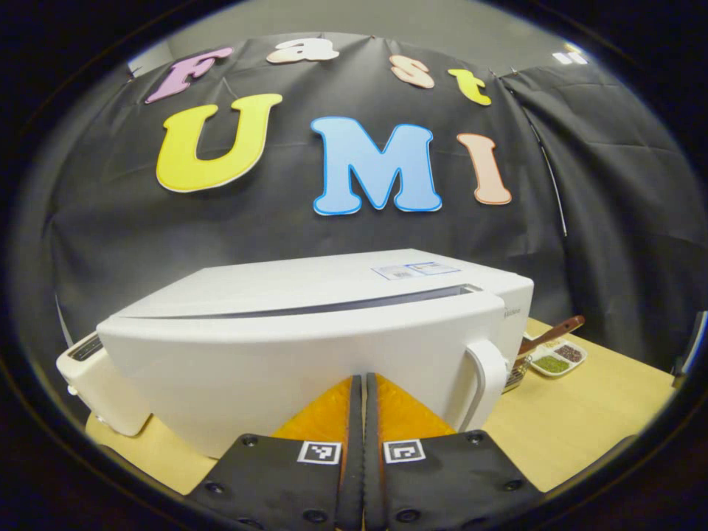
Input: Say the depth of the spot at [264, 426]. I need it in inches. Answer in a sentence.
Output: The distance between the lens and the spot at [264, 426] is 5.3 inches.
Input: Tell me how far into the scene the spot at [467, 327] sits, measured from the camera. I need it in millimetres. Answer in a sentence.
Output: Measured from the camera, the spot at [467, 327] is 145 millimetres away.
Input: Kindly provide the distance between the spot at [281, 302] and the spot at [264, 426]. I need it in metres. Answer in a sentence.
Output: From the spot at [281, 302] to the spot at [264, 426] it is 0.120 metres.
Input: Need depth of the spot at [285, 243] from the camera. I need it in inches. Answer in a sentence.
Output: The distance from the camera to the spot at [285, 243] is 20.9 inches.
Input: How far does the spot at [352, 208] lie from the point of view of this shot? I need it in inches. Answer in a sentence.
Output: The depth of the spot at [352, 208] is 22.3 inches.
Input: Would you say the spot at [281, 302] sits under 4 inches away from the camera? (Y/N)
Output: N
